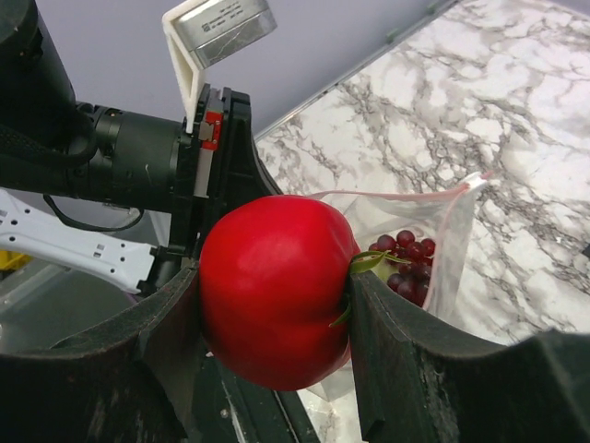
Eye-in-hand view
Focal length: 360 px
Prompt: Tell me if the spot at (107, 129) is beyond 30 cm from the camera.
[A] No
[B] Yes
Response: A

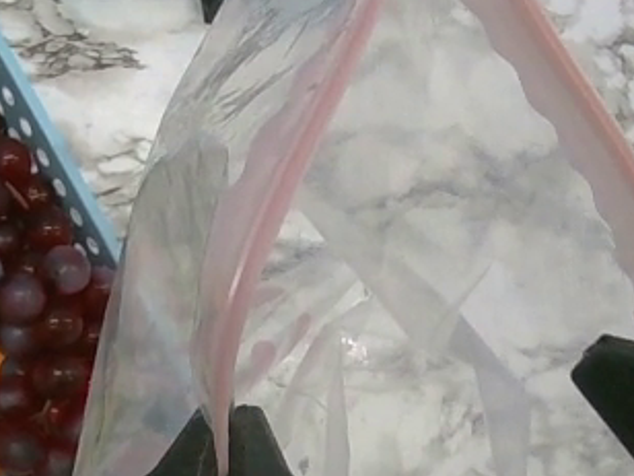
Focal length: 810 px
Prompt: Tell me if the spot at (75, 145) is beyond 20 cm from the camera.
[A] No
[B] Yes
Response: B

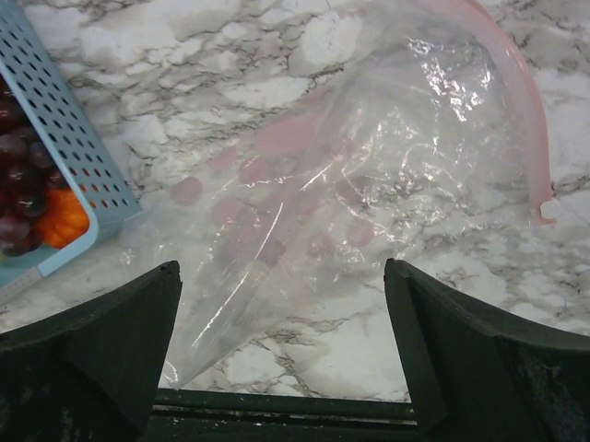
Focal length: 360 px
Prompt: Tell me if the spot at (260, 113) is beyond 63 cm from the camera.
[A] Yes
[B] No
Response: B

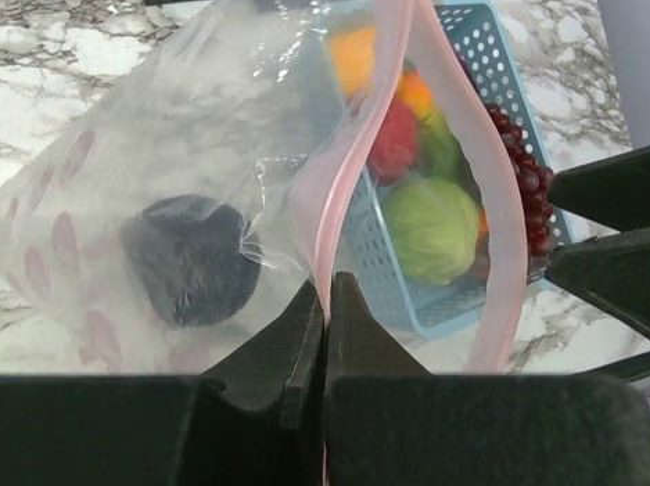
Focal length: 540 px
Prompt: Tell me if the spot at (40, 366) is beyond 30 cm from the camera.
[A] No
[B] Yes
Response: B

